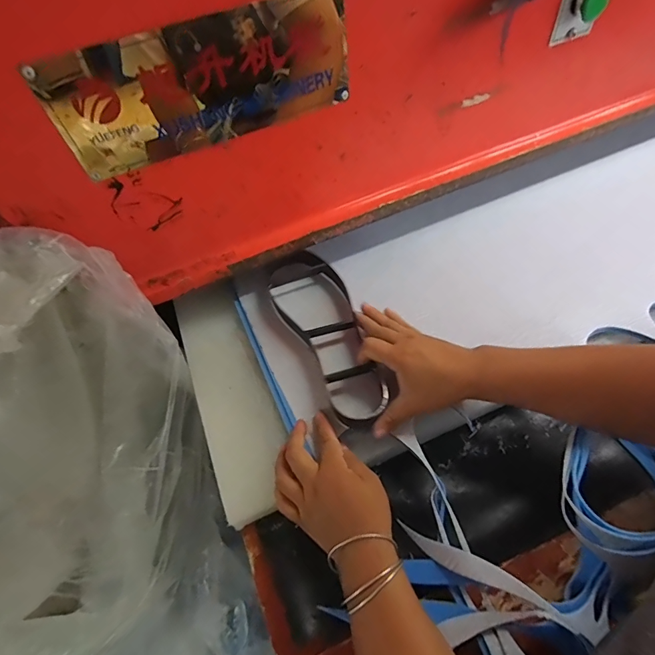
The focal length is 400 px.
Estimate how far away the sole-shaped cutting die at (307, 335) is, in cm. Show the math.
Opposite edges: (285, 257), (378, 417)
Actual size ≈ 22.9 cm
Size in pixels = √((378 - 285)² + (417 - 257)²) = 185 px
Depth = focal length · actual size / size in pixels = 400 · 22.9 / 185 = 49.5 cm
